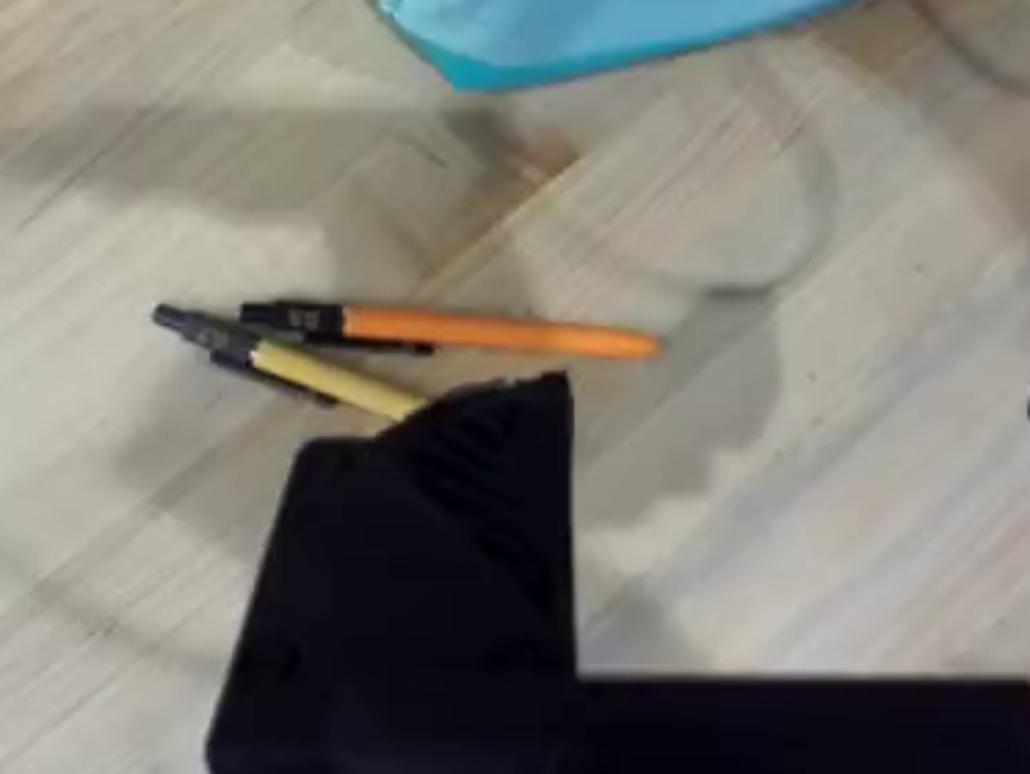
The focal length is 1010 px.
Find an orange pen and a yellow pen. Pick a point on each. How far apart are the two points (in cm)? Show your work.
Orange pen: pixel (329, 324), depth ≈ 33.4 cm
Yellow pen: pixel (238, 346), depth ≈ 32.7 cm
Difference in the image plane ≈ 2.9 cm
Depth difference = 33.4 − 32.7 = 0.7 cm
Straight-line distance = √(difference in the image plane² + depth difference²) = √(2.9² + 0.7²) = 3.0 cm
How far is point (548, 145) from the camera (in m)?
0.358
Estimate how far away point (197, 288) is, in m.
0.330
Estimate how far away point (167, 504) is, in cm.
33.3
